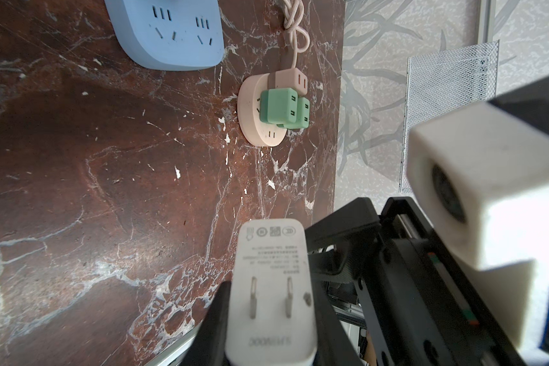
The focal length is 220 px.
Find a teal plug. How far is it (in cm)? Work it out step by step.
Pixel: (279, 100)
Opposite edges: (260, 105), (297, 106)
Apparent size = sqrt((297 - 260)^2 + (106 - 105)^2) = 37 px
True size ≈ 5.0 cm
Distance = focal length * true size / apparent size = 220 * 5.0 / 37 = 29.7 cm
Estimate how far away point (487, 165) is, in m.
0.050
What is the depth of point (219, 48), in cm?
23.2
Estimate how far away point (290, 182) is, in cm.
46.2
